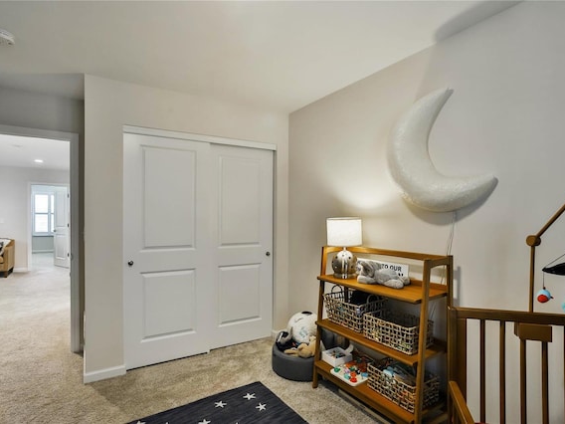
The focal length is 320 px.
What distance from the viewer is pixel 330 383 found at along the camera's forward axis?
2.48 meters

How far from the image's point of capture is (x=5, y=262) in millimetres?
6506

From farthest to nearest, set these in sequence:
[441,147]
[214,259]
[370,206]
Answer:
[214,259] → [370,206] → [441,147]

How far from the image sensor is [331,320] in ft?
7.88

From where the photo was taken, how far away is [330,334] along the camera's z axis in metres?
2.69

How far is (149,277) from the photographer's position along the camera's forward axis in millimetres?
2818

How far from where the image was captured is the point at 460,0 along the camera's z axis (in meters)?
1.65

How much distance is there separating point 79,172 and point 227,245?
155 centimetres

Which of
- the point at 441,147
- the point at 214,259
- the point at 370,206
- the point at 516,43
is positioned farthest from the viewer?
the point at 214,259

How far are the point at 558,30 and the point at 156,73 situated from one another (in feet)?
8.14

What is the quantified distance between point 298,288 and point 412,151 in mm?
1834

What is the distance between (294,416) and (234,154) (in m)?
2.27

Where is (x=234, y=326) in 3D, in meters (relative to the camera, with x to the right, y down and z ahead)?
(-0.48, 1.14, 3.24)

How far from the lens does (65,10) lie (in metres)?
1.75

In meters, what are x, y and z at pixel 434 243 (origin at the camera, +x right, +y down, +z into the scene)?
(0.97, 0.20, 2.06)

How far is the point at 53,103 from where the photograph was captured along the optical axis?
3.00m

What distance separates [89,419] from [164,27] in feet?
8.03

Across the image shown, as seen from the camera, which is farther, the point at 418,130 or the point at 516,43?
the point at 418,130

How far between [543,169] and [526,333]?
83cm

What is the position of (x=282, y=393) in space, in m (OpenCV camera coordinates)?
(0.00, 1.31, 2.35)

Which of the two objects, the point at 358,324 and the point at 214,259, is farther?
the point at 214,259

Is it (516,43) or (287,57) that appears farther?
(287,57)

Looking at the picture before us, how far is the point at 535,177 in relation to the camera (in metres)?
1.61
